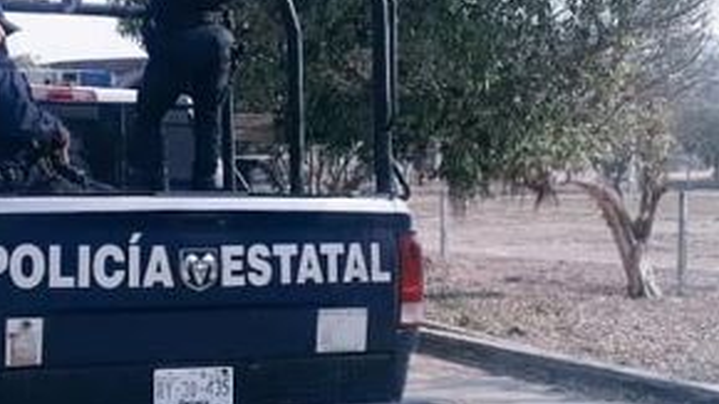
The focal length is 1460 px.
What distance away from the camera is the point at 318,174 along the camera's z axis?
15170 mm

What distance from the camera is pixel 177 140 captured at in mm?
8323

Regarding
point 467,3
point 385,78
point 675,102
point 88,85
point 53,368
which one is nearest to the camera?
point 53,368

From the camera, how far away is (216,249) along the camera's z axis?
5.67 metres

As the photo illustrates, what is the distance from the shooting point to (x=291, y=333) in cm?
587

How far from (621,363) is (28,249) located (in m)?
6.44

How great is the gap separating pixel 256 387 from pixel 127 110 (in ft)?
9.10

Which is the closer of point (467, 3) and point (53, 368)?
point (53, 368)

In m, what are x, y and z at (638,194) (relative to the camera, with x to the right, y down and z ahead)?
(3.19, -0.09, 17.28)

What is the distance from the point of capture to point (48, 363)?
5.38 meters

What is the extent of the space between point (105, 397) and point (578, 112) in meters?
8.75

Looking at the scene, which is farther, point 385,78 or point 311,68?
point 311,68

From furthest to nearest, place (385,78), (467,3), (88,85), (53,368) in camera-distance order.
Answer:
1. (467,3)
2. (88,85)
3. (385,78)
4. (53,368)

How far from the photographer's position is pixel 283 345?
19.2ft

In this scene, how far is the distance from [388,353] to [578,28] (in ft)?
24.7

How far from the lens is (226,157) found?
8.00 meters

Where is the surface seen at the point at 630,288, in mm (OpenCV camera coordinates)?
(2811, 903, 15641)

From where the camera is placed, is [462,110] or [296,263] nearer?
[296,263]

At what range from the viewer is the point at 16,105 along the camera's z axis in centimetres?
628

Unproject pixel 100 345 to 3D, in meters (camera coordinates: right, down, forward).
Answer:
(-0.98, 0.55, 5.48)

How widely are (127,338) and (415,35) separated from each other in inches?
274

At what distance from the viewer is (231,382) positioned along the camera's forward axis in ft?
18.9

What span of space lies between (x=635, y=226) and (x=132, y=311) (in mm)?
10771
